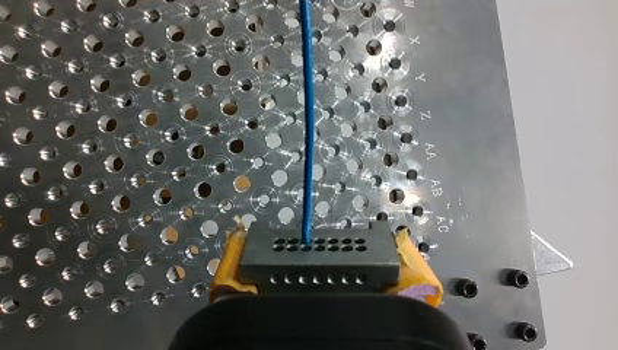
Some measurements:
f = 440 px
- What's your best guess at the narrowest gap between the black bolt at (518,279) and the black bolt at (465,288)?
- 19 mm
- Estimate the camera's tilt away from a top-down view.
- 6 deg
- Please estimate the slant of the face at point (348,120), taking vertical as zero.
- 90 deg
